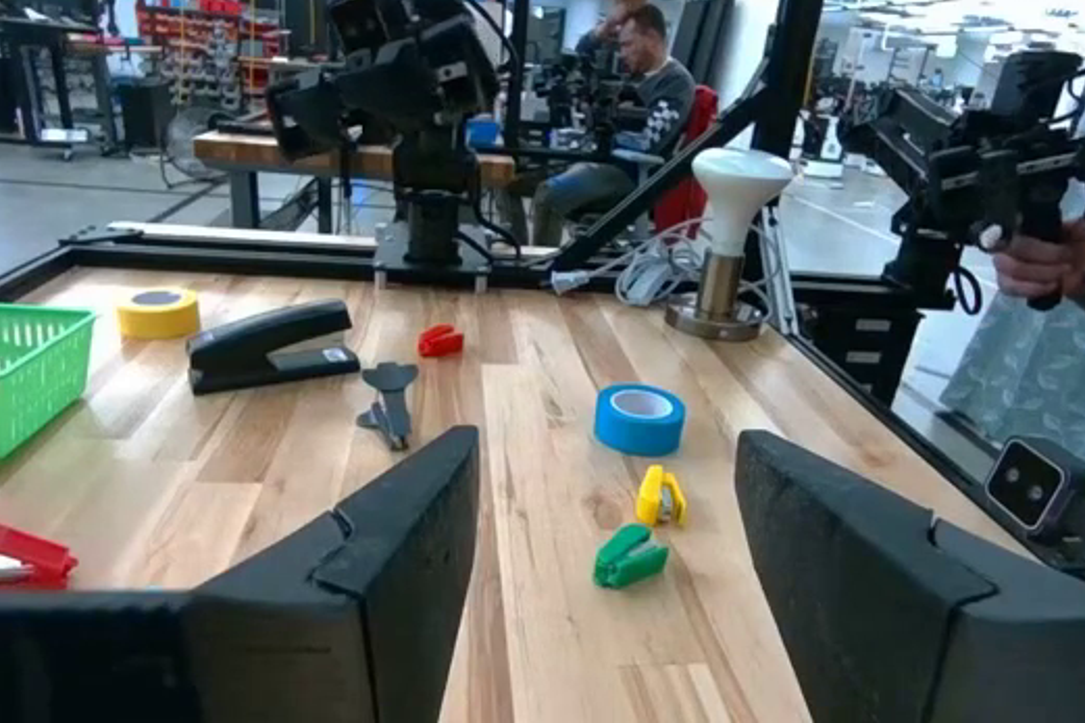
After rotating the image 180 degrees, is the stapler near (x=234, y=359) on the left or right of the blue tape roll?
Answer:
right
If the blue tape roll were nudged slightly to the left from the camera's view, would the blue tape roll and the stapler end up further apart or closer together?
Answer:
closer together
